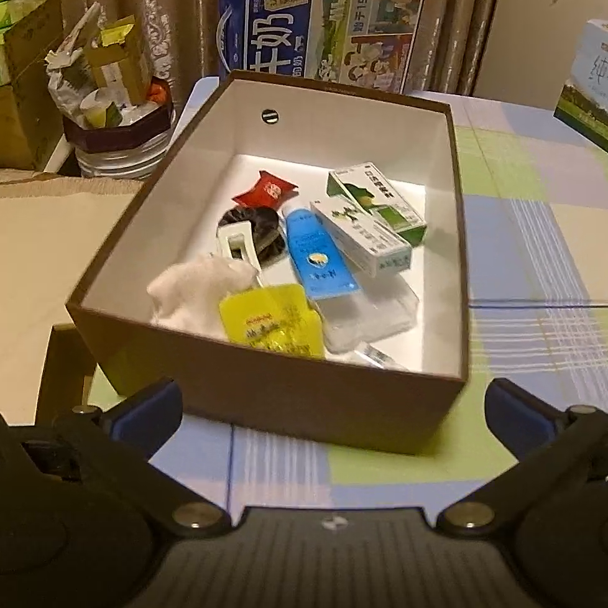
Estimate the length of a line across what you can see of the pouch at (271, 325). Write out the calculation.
Actual size ≈ 7.7 cm
Opposite edges: (224, 331), (320, 319)
Size in pixels = √((320 − 224)² + (331 − 319)²) = 97 px
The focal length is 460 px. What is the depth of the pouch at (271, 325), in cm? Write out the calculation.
Depth = focal length × actual size / size in pixels = 460 × 7.7 / 97 = 36.5 cm
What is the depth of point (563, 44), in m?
0.93
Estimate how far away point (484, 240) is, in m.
0.50
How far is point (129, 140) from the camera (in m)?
1.01
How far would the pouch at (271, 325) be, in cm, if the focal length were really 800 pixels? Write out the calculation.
Depth = focal length × actual size / size in pixels = 800 × 7.7 / 97 = 63.5 cm
